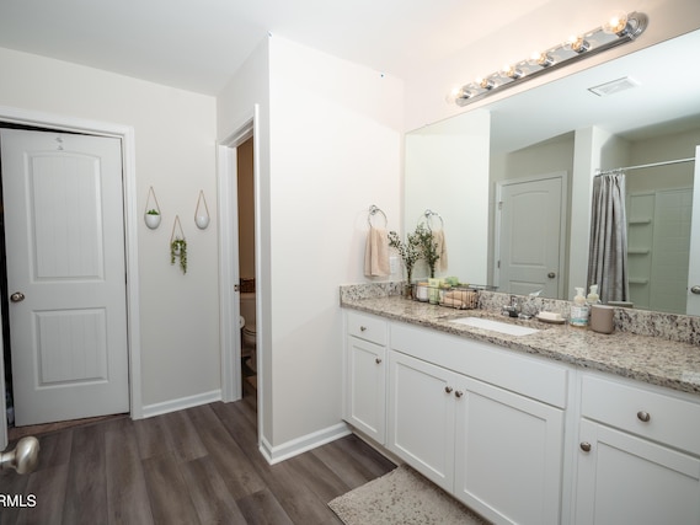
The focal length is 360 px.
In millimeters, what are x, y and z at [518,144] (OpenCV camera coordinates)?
(897, -631, 1961)

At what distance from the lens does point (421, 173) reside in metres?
2.47

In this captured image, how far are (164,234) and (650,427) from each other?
2759mm

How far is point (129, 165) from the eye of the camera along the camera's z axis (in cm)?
240

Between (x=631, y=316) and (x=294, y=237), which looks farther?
(x=294, y=237)

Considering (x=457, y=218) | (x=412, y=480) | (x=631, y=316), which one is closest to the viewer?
(x=631, y=316)

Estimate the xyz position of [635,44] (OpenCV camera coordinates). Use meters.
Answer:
(1.16, -0.89, 1.52)

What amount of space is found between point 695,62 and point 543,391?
4.47ft

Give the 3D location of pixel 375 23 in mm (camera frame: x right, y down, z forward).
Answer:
(131, -1242, 1871)

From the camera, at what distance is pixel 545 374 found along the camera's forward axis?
1.31m

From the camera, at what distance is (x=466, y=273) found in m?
2.25

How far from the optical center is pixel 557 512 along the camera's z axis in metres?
1.29

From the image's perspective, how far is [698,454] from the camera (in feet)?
3.33

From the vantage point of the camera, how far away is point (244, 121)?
7.28 feet

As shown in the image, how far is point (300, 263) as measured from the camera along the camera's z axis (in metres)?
2.09

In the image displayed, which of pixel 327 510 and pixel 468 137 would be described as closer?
pixel 327 510

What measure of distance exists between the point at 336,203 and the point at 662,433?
1.73 metres

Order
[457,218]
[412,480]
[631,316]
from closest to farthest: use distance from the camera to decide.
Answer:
[631,316] → [412,480] → [457,218]

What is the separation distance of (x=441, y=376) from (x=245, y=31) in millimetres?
2037

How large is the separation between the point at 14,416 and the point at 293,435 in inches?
74.8

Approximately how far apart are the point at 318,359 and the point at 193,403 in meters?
1.22

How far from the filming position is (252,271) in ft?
13.3

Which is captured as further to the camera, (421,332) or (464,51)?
(464,51)
